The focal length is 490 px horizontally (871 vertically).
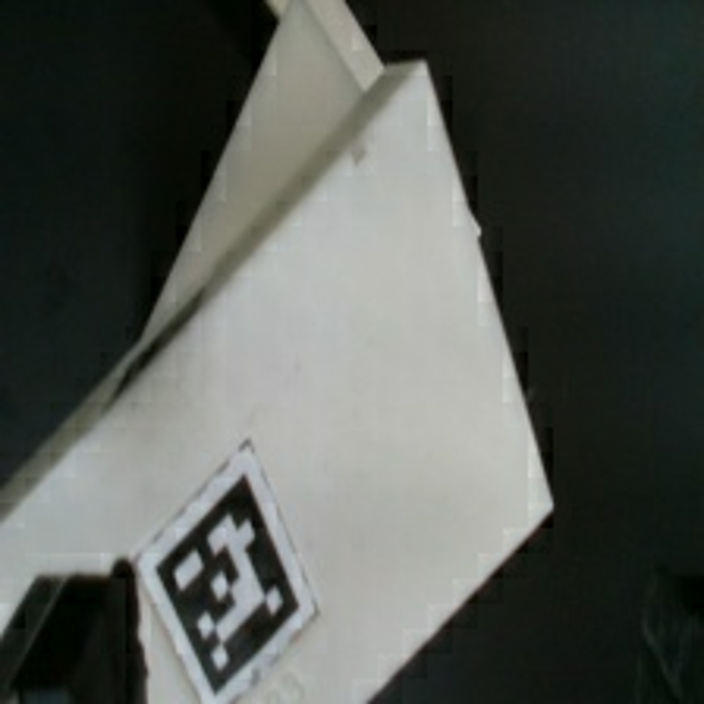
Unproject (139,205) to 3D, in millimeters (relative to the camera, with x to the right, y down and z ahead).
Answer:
(-104, -38, 238)

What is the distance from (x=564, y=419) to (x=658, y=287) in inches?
2.74

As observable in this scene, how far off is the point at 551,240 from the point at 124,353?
0.751 feet

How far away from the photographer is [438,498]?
0.324ft

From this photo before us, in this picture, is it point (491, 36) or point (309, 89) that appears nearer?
point (309, 89)

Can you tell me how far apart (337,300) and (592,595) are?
0.975 ft

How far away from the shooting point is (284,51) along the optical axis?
4.40 inches

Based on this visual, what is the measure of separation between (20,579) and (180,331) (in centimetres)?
3.9

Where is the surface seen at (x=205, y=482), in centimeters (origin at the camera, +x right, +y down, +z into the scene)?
(-2.8, 1.4, 9.1)

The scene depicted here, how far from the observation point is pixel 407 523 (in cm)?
9.9

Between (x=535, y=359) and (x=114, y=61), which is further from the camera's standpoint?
(x=535, y=359)

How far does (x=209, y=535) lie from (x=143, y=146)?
175mm

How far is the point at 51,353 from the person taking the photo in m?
0.243

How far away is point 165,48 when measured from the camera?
22.9 cm

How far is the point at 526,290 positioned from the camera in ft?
0.919

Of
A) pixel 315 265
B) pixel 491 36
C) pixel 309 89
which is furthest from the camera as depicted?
pixel 491 36

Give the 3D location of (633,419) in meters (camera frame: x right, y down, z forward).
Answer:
(0.170, 0.025, 0.307)

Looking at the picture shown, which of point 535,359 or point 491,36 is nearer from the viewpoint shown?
point 491,36

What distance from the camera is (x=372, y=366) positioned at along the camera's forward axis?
3.64 inches

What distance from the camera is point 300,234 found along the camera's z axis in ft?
0.286

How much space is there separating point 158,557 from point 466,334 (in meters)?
0.062

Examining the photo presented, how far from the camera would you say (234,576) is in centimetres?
9.5

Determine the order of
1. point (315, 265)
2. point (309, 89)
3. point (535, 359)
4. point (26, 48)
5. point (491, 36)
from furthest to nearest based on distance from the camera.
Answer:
point (535, 359)
point (491, 36)
point (26, 48)
point (309, 89)
point (315, 265)
